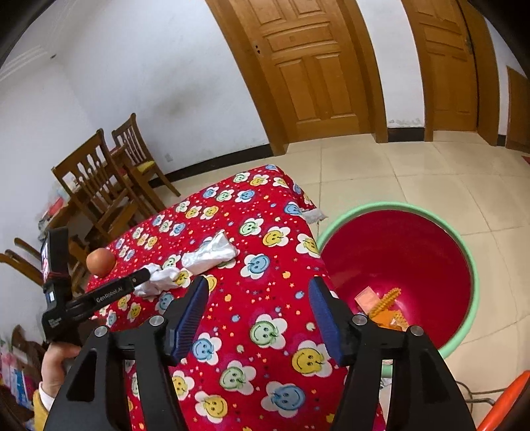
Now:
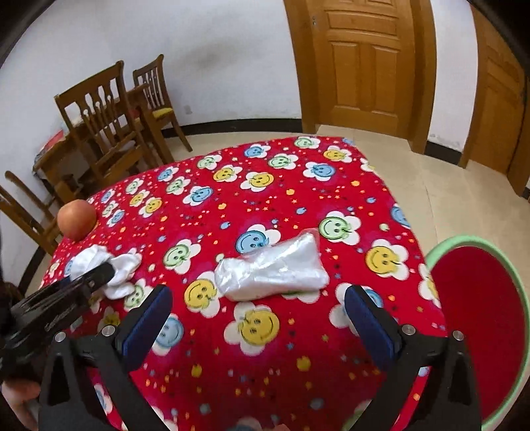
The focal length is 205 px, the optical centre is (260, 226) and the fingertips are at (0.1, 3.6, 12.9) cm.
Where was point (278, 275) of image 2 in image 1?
[208, 255]
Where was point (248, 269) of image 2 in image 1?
[195, 255]
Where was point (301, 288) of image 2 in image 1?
[223, 260]
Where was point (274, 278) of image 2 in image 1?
[206, 257]
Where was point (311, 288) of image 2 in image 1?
[227, 259]
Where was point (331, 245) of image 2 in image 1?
[244, 237]
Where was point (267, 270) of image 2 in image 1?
[203, 253]
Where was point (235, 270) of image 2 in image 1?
[189, 257]
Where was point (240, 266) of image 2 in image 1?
[191, 255]
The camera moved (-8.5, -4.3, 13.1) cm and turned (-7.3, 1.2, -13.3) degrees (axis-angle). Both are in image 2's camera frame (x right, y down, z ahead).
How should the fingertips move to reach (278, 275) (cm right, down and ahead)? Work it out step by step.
In image 1: (208, 255)
Lens distortion: small
Corrected for the turn = (208, 255) rotated by (7.3, -1.2, 13.3) degrees = (201, 216)
Parallax in x = 201 - 278 = -77 px
Pixels from centre = 201 - 260 = -59 px
Depth = (focal length × move right - pixels from centre × move ahead) / parallax = (205 × (-8.5) - (-59) × 13.1) / (-77) = (-1742.5 - (-772.9)) / (-77) = -969.6 / (-77) = 12.6 cm
Right of the camera = (x - centre x) × depth / focal length = (278 - 260) × 12.6 / 205 = 1.1 cm
Down from the camera = (y - centre y) × depth / focal length = (275 - 226) × 12.6 / 205 = 3.0 cm
Offset = (right, down, depth) - fingertips = (1.1, 3.0, 12.6) - (0.1, 3.6, 12.9) = (1.0, -0.6, -0.3) cm
Is that point where the fingertips would close? yes
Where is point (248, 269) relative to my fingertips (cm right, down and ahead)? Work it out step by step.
In image 1: (195, 255)
Lens distortion: too large to triangulate
Depth ≈ 12.3 cm
Right of the camera = (x - centre x) × depth / focal length = (248 - 260) × 12.3 / 205 = -0.7 cm
Down from the camera = (y - centre y) × depth / focal length = (269 - 226) × 12.3 / 205 = 2.6 cm
Offset = (right, down, depth) - fingertips = (-0.7, 2.6, 12.3) - (0.1, 3.6, 12.9) = (-0.8, -1.0, -0.6) cm
Is that point where the fingertips would close? maybe
